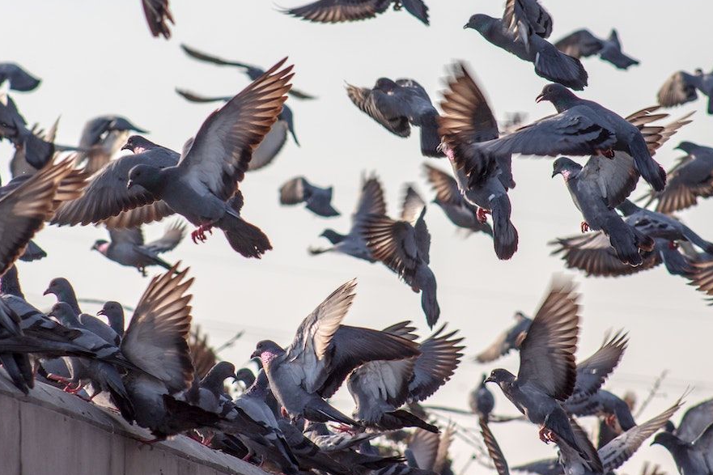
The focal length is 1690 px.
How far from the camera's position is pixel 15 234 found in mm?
8699

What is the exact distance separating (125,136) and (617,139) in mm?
10206

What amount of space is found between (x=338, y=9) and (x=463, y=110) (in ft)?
20.1

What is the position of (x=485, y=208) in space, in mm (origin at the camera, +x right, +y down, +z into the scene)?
(999, -227, 13155)

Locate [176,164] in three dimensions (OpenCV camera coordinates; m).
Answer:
(-1.32, -0.53, 12.37)

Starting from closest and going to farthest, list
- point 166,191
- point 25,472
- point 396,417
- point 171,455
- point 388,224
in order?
point 25,472, point 171,455, point 166,191, point 396,417, point 388,224

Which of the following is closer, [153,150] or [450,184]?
[153,150]

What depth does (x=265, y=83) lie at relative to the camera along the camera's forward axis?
37.9 ft

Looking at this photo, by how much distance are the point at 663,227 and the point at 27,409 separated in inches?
333

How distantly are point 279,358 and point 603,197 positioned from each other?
9.61 feet

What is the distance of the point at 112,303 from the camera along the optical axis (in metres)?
13.1

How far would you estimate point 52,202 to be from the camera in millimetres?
8662

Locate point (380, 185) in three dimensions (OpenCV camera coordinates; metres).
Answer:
(0.31, -0.66, 21.54)

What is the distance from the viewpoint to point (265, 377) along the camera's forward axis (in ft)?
44.3

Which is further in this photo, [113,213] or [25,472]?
[113,213]

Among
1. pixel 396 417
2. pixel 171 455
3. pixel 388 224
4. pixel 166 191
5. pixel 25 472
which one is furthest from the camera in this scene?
pixel 388 224

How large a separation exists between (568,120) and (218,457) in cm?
338

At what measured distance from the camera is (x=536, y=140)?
11.7m

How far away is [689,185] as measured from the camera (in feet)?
64.5

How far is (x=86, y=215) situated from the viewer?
13561mm

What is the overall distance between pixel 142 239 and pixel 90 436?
36.2 feet

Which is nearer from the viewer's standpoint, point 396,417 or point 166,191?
point 166,191

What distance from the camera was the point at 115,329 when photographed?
12.6 metres
